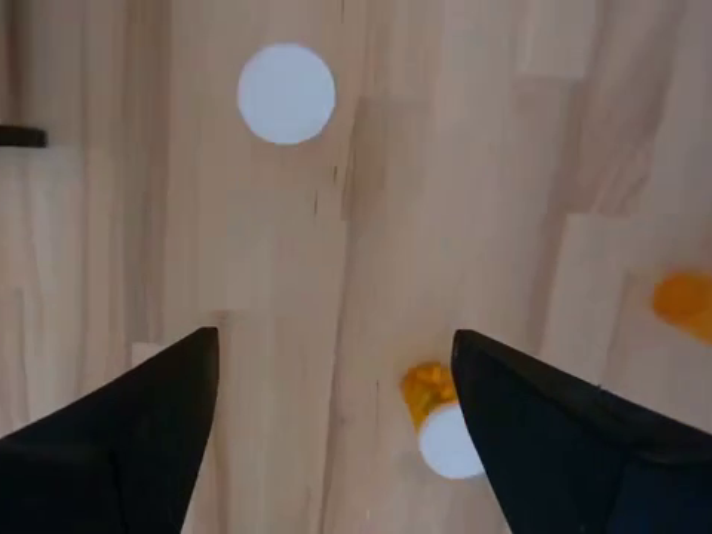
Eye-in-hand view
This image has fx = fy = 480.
### is the white cap near (x=287, y=80) thinner than 2 centimetres across
Return a boolean.
false

